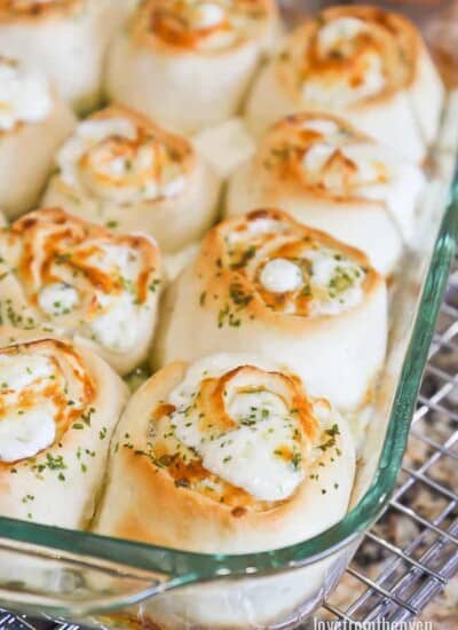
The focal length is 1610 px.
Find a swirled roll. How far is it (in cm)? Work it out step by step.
Pixel: (227, 459)
Opposite edges: (110, 471), (353, 448)
Size in pixels = √((353 - 110)² + (471 - 448)²) = 244 px
True size ≈ 7.0 cm
Depth = focal length × true size / size in pixels = 1610 × 7.0 / 244 = 46.2 cm
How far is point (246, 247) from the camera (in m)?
0.532
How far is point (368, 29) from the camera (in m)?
0.632
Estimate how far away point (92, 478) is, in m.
0.474
